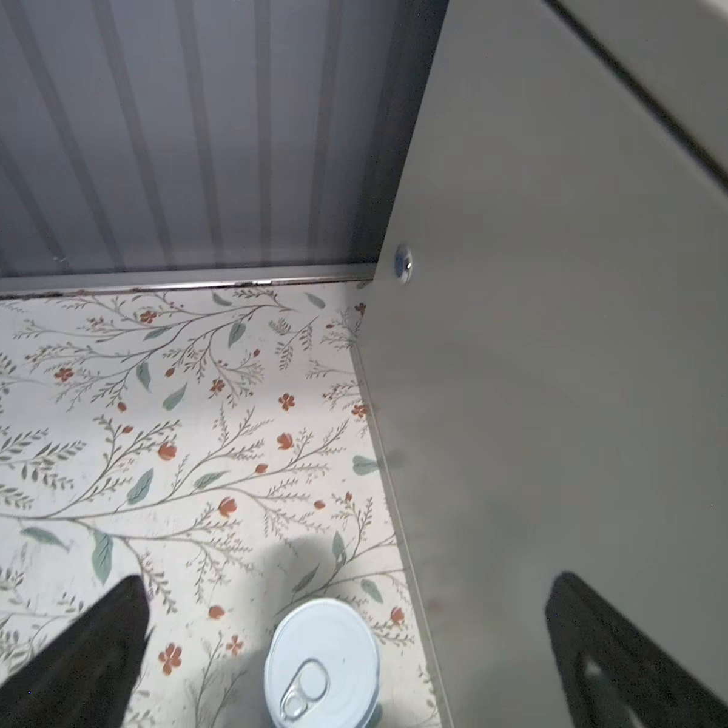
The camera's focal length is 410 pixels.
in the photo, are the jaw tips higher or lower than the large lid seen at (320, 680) higher
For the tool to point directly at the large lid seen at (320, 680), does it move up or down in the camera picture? down
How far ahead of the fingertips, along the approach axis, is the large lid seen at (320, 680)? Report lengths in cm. 8.6 cm
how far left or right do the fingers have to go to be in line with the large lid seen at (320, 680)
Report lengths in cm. left 1.5 cm
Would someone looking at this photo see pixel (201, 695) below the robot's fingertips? yes
